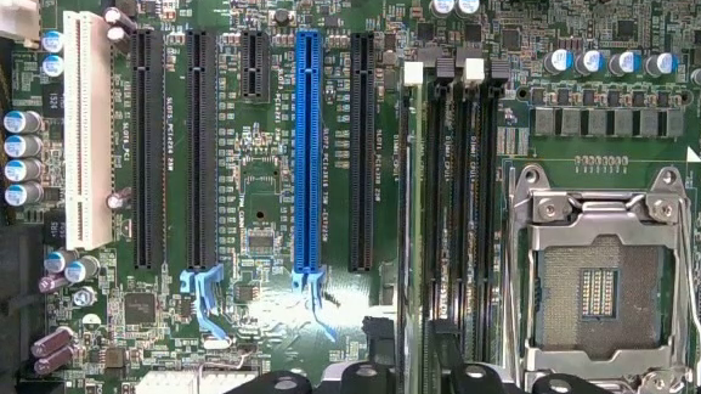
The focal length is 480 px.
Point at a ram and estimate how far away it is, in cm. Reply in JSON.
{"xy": [418, 221], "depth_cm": 19.0}
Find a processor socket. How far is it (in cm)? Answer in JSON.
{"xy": [601, 282], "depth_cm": 19.3}
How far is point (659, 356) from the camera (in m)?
0.192
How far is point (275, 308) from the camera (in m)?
0.192
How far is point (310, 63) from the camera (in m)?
0.184
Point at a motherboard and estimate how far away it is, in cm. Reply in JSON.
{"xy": [255, 212], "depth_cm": 19.0}
